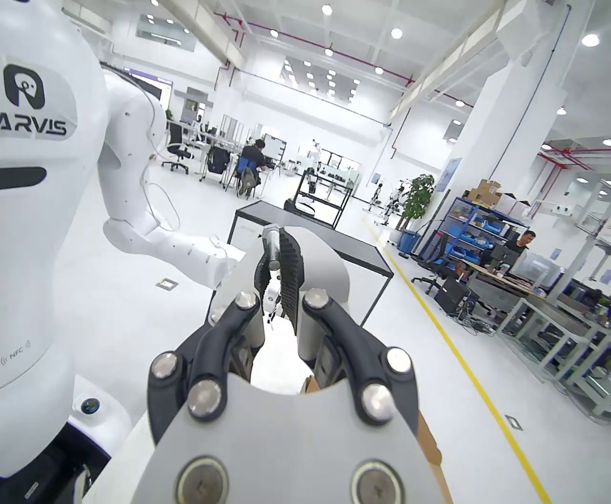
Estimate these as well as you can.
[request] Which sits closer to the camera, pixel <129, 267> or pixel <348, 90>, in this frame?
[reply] Pixel <129, 267>, by the look of it.
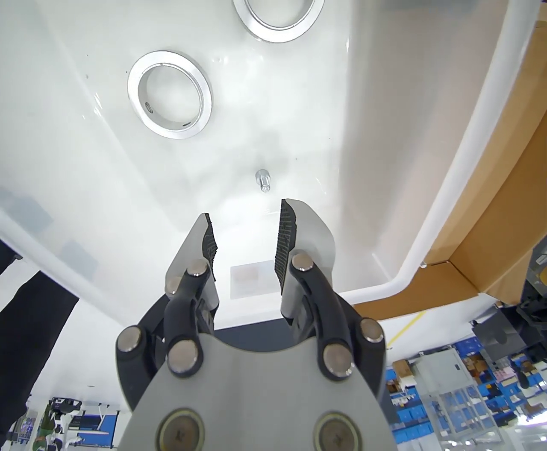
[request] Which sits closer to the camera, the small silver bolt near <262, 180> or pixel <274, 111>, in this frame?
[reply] Pixel <274, 111>, by the look of it.
